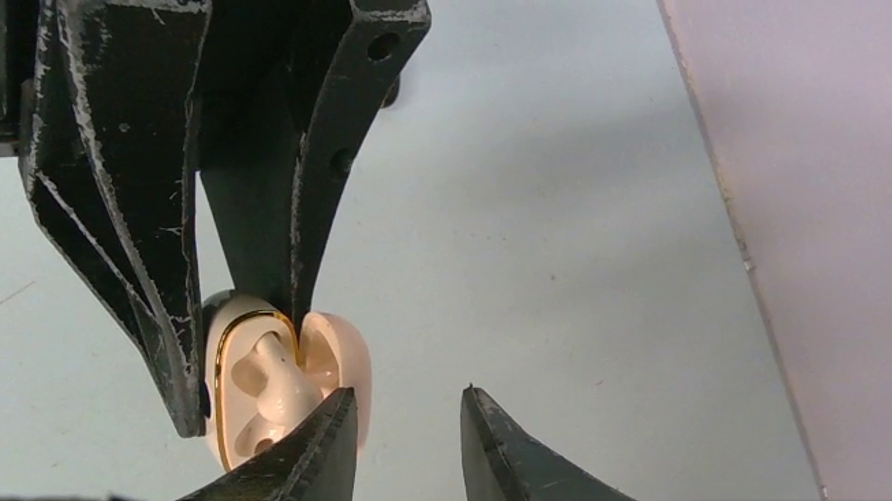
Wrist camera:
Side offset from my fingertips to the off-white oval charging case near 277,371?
3.2 centimetres left or so.
